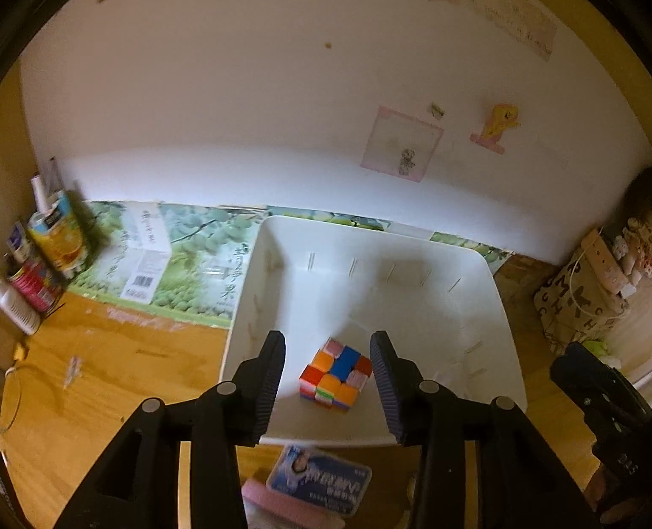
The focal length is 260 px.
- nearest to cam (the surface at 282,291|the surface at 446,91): The surface at 446,91
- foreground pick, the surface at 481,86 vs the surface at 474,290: The surface at 481,86
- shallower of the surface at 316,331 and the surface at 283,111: The surface at 283,111
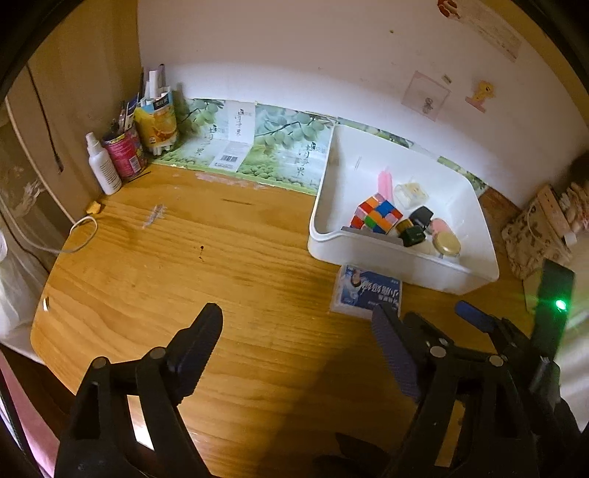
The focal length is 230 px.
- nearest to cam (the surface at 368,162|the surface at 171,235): The surface at 171,235
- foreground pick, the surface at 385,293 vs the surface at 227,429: The surface at 227,429
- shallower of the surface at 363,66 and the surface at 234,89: The surface at 363,66
